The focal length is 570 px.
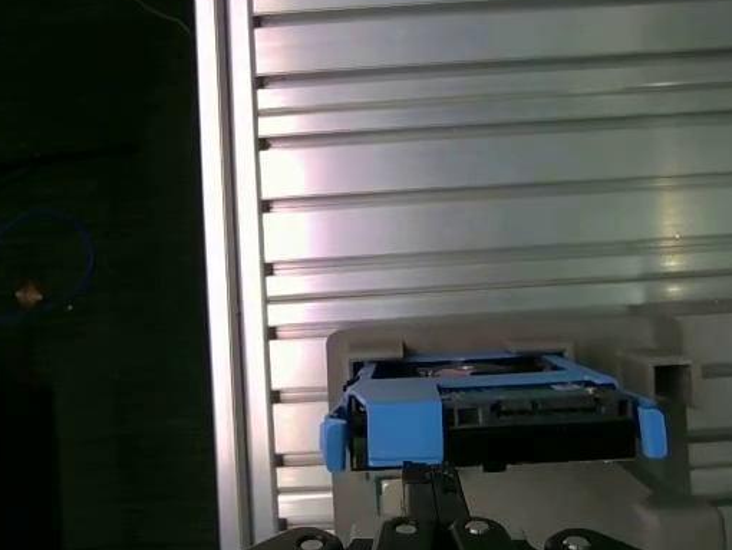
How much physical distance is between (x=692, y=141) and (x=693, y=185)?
28 mm

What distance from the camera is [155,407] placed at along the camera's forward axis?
1.18 metres

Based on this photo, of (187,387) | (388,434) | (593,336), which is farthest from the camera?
(187,387)

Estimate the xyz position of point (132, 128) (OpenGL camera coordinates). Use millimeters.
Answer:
(-484, 305, -1193)

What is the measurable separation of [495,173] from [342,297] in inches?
4.88

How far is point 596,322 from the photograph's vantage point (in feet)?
1.12

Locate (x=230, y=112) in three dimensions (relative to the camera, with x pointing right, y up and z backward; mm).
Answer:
(-88, 105, -370)

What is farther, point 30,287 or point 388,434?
point 30,287

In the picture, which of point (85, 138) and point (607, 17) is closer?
point (607, 17)

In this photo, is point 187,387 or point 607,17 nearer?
point 607,17

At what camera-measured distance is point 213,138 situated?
362 mm

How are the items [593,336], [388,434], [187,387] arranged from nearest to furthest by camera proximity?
1. [388,434]
2. [593,336]
3. [187,387]

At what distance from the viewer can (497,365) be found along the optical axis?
11.91 inches

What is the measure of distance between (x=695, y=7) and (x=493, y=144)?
156mm

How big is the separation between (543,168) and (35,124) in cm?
120.7

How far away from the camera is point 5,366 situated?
120.5 cm

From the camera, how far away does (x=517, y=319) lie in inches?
13.75

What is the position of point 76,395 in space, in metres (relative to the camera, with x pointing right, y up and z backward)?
(-0.592, -0.247, -1.195)

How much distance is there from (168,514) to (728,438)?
43.76 inches

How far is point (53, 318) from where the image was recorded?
120.2 cm

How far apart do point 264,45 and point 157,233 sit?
0.90 meters

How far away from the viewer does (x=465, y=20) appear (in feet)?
1.16

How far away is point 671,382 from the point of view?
1.038 feet
